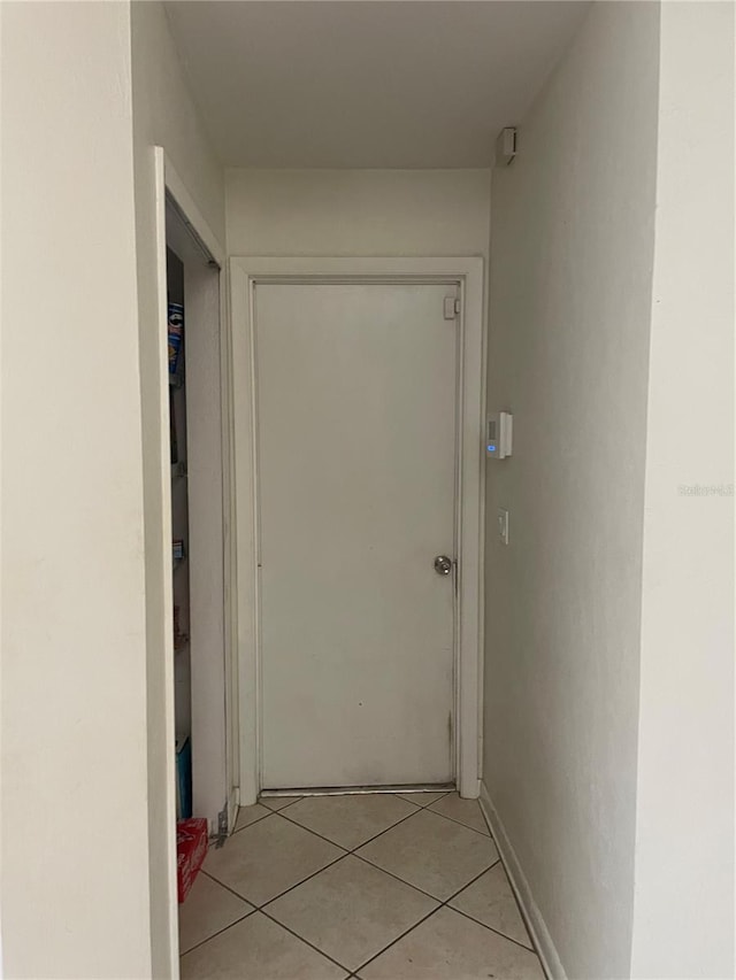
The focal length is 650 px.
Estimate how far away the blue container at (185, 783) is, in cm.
232.0
